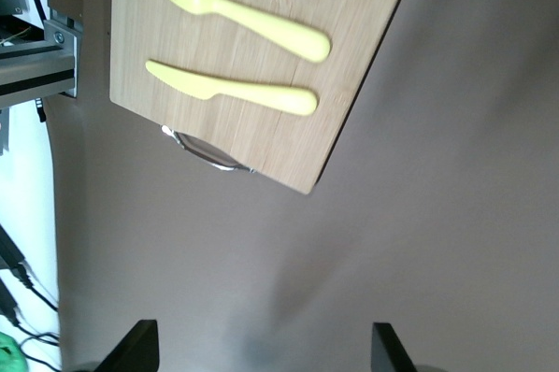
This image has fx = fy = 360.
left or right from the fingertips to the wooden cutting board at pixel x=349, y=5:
Right.
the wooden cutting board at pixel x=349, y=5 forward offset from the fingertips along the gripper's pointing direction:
13.6 cm.
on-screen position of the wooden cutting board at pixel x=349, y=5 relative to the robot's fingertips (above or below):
Above.
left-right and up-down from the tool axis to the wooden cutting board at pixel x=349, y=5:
5.6 cm right and 19.4 cm up.
